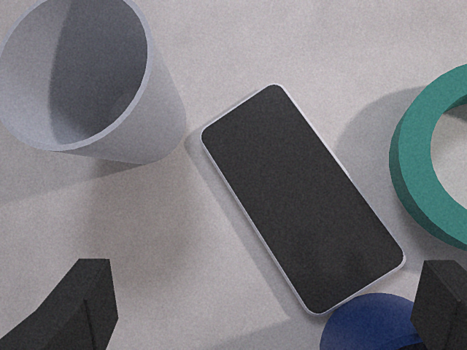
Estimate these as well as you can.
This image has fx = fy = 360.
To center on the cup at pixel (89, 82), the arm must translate left.
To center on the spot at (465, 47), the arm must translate right.
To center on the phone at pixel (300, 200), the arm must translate right.
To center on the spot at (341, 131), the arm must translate right.
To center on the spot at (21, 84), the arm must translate left.
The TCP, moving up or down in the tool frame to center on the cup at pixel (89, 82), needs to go 0.04 m up.
